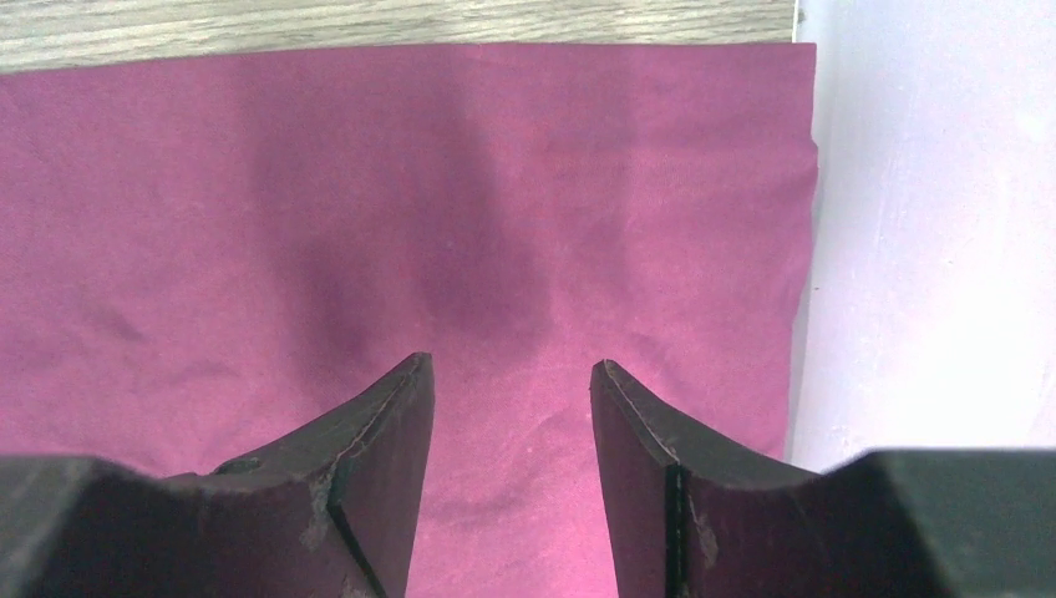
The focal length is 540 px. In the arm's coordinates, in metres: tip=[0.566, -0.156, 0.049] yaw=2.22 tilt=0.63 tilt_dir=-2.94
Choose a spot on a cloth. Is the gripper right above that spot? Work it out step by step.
Cloth: pixel (292, 217)
Spot straight below the gripper: (489, 341)
Offset right in the image ~ -0.054 m
Offset up in the image ~ 0.042 m
Image right, in the arm's axes = (cos(yaw), sin(yaw)) = (cos(2.22), sin(2.22)) = (-0.605, 0.797)
Image up, in the arm's axes = (-sin(yaw), cos(yaw)) = (-0.797, -0.605)
Move = offset right * image right + offset up * image up = -0.054 * (-0.605, 0.797) + 0.042 * (-0.797, -0.605) = (-0.001, -0.068) m
New position = tip + move = (0.566, -0.156) + (-0.001, -0.068) = (0.565, -0.224) m
Distance to move = sqrt((-0.001)**2 + (-0.068)**2) = 0.068 m
Lined up (within 0.02 m)? 0.068 >= 0.02, so no
